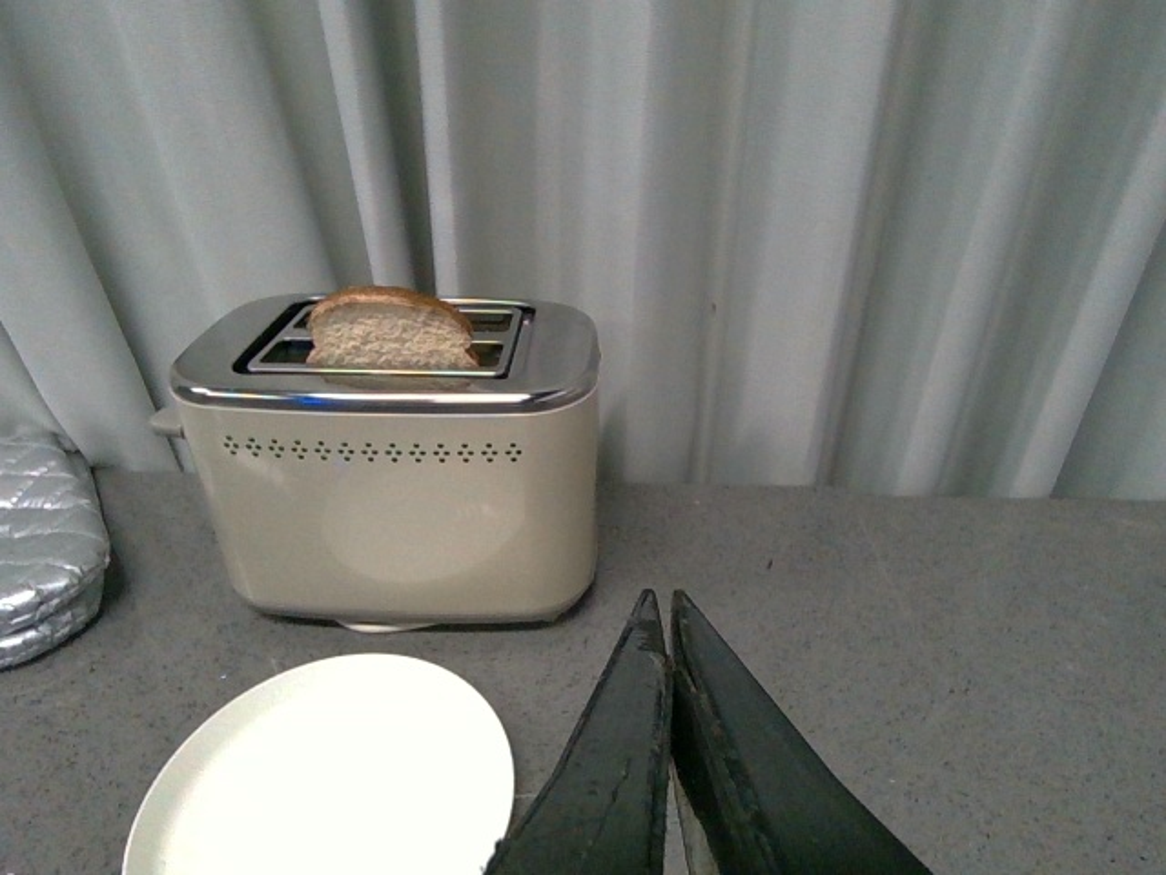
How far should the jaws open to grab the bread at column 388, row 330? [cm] Maybe 4.7 centimetres.
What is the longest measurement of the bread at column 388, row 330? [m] It comes to about 0.093 metres.
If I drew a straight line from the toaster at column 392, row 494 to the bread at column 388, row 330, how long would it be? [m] It's about 0.094 metres.
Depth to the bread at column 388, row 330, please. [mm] About 408 millimetres from the camera.
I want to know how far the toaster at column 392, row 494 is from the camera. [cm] Its depth is about 42.0 centimetres.
